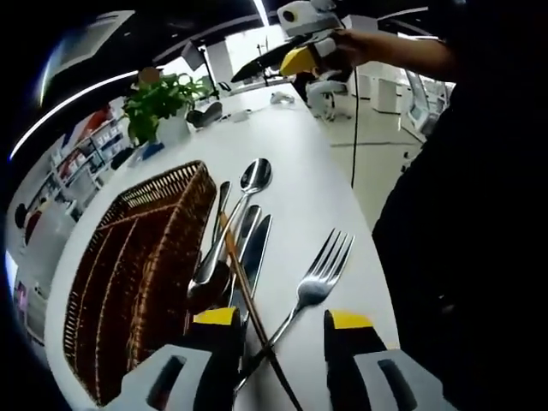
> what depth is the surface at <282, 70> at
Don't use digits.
five inches
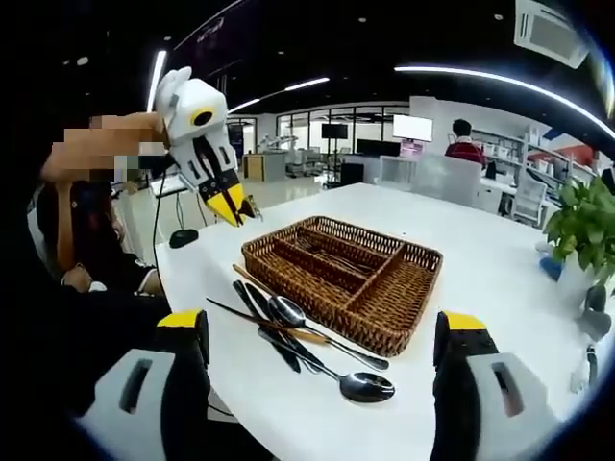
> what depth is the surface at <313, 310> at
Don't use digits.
eleven inches
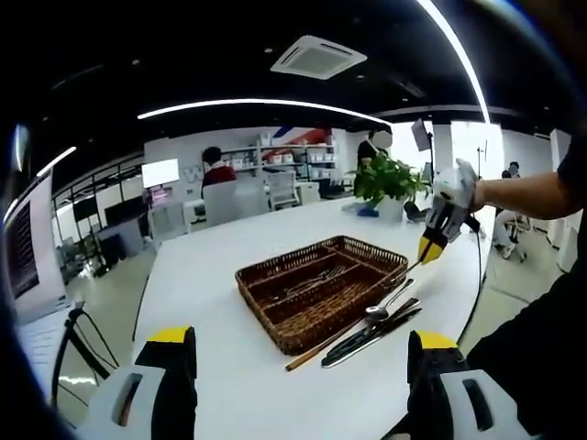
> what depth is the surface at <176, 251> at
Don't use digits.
thirty inches
